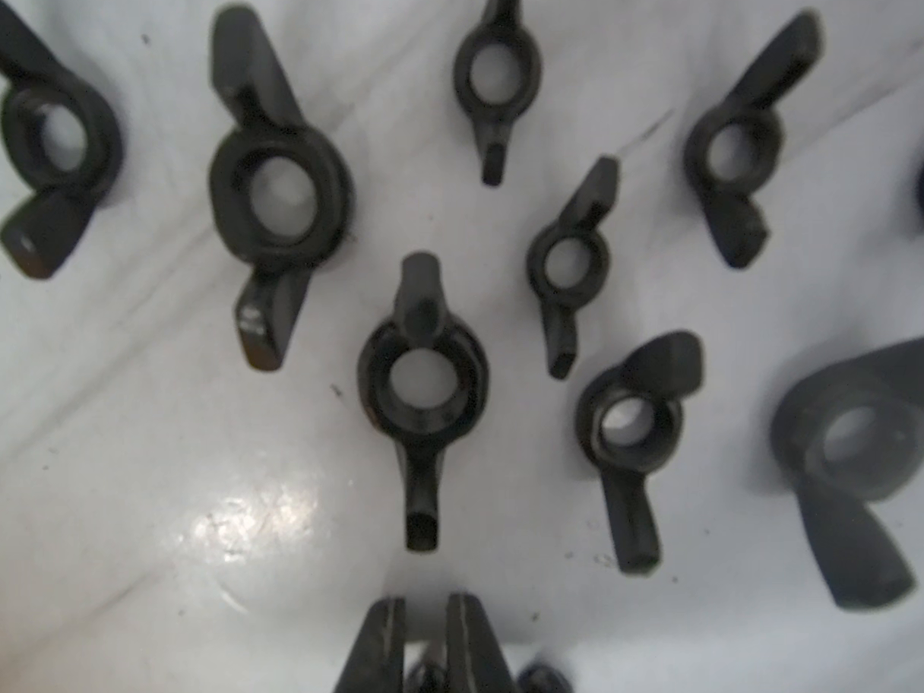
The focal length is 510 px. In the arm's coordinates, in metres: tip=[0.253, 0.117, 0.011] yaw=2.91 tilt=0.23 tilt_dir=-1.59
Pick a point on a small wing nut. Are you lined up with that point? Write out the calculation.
Small wing nut: at (428, 691)
Where the gripper would land: (433, 621)
Error right in the picture ≈ -0.001 m
Error up in the picture ≈ -0.014 m
Picture right, in the arm's axes = (cos(yaw), sin(yaw)) = (cos(2.91), sin(2.91)) = (-0.973, 0.230)
Picture up, in the arm's axes = (-sin(yaw), cos(yaw)) = (-0.230, -0.973)
Move = error right × picture right + error up × picture up = -0.001 × (-0.973, 0.230) + (-0.014) × (-0.230, -0.973) = (0.004, 0.013) m
Goal = tip + move = (0.253, 0.117) + (0.004, 0.013) = (0.257, 0.130) m
Length of the move = √(0.004² + 0.013²) = 0.014 m
Lined up (within 0.02 m)? 0.014 < 0.02, so yes
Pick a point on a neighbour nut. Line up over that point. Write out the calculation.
Neighbour nut: at (422, 477)
Where the gripper would land: (433, 621)
Error right in the picture ≈ -0.001 m
Error up in the picture ≈ 0.036 m
Picture right, in the arm's axes = (cos(yaw), sin(yaw)) = (cos(2.91), sin(2.91)) = (-0.973, 0.230)
Picture up, in the arm's axes = (-sin(yaw), cos(yaw)) = (-0.230, -0.973)
Move = error right × picture right + error up × picture up = -0.001 × (-0.973, 0.230) + 0.036 × (-0.230, -0.973) = (-0.007, -0.035) m
Goal = tip + move = (0.253, 0.117) + (-0.007, -0.035) = (0.246, 0.082) m
Length of the move = √((-0.007)² + (-0.035)²) = 0.036 m
Lined up to begin with (within 0.02 m)? 0.036 ≥ 0.02, so no
